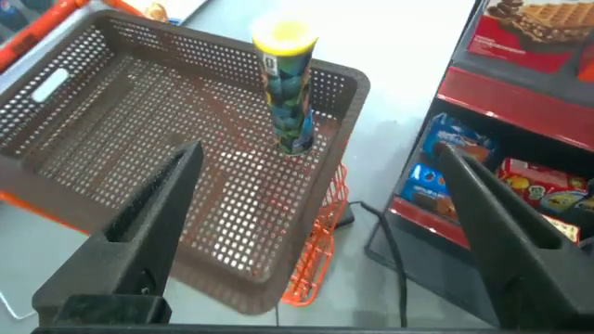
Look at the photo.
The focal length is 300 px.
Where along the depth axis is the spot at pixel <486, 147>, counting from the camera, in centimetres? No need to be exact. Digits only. 64
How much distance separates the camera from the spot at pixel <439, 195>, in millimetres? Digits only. 631
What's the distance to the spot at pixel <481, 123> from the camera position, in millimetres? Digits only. 658
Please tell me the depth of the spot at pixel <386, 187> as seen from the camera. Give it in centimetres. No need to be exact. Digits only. 123
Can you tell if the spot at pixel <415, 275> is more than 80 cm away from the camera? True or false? True.
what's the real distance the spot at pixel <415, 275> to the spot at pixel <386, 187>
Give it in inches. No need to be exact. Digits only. 14
